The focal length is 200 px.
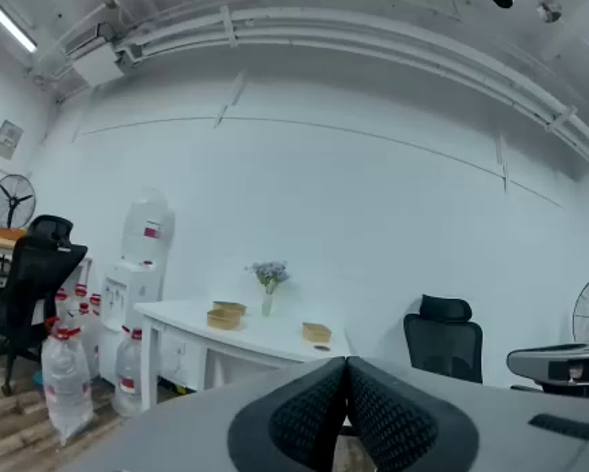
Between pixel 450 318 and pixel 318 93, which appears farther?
pixel 318 93

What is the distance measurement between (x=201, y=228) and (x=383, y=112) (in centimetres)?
173.2

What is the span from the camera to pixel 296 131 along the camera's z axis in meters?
1.592

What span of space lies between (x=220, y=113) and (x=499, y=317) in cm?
289.6

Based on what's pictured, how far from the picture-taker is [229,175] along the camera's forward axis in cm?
157.6

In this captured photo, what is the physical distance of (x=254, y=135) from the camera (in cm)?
163.9

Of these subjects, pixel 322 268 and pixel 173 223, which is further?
pixel 173 223

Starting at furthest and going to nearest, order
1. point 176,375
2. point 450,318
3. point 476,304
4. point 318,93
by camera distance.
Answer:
point 318,93 → point 176,375 → point 476,304 → point 450,318

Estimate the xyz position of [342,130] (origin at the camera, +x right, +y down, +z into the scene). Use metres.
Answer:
(0.353, -0.852, 1.541)

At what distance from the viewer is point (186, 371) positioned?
1301 mm

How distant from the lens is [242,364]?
4.102ft

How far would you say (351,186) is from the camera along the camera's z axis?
4.613 feet

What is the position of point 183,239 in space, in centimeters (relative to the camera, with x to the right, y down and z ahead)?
(-82.7, 1.3, 151.3)

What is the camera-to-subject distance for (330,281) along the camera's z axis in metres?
1.272

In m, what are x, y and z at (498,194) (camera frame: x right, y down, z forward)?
(1.690, -0.418, 1.220)

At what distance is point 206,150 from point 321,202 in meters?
1.066

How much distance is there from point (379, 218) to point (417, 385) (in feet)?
4.508

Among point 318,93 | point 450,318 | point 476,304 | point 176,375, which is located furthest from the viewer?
point 318,93

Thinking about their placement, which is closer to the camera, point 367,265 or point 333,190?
point 367,265

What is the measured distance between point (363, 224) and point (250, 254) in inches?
30.83

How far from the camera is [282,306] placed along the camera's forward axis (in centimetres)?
128.3

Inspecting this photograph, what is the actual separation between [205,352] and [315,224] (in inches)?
46.37

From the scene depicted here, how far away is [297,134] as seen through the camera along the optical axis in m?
1.583
